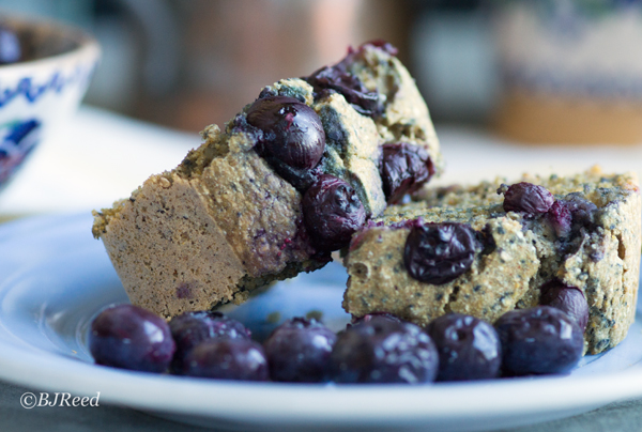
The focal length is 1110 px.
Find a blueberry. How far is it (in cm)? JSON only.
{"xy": [383, 354], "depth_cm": 16.2}
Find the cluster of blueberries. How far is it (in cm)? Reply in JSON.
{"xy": [350, 345], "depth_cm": 16.5}
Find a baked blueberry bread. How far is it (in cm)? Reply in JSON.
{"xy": [275, 186], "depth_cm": 19.2}
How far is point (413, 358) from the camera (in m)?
0.163
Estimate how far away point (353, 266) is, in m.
0.189
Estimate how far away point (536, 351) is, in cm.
17.2
